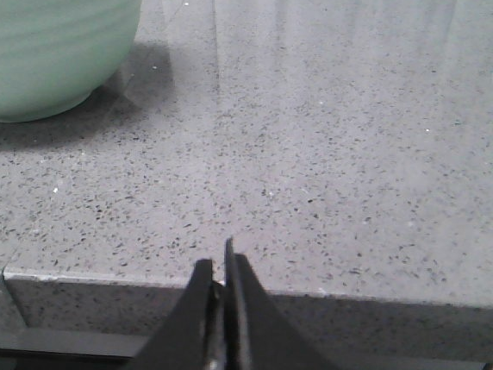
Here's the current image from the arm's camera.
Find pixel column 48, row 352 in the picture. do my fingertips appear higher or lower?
Higher.
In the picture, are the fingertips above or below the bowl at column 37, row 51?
Below.
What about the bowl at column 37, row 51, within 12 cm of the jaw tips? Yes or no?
No.
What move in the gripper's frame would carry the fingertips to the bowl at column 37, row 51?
10.0 cm left / 5.2 cm up / 14.2 cm forward.
